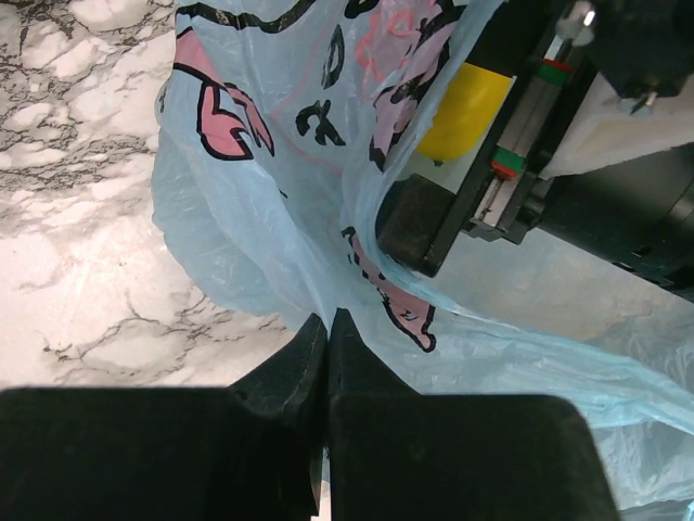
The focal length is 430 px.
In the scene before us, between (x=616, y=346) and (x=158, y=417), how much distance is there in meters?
0.372

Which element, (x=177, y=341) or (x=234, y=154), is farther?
(x=177, y=341)

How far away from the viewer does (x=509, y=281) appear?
0.993 ft

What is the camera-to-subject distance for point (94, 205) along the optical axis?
0.245 metres

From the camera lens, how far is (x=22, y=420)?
3.2cm

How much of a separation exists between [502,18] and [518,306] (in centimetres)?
20.4

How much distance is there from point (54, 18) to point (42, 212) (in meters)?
0.107

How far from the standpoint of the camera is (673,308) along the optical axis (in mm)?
334

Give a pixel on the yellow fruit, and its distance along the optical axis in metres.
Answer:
(461, 109), 0.232 metres

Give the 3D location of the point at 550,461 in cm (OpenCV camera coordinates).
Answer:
(1.4, 1.4, 2.9)

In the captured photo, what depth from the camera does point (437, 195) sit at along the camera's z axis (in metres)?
0.118

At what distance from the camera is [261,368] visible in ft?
0.303

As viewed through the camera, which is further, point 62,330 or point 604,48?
point 62,330

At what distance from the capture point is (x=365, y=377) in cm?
8.6

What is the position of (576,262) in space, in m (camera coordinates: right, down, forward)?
(0.168, -0.003, 0.313)

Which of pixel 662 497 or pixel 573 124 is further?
pixel 662 497

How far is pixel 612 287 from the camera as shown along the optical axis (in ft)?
1.052

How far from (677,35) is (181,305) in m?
0.255
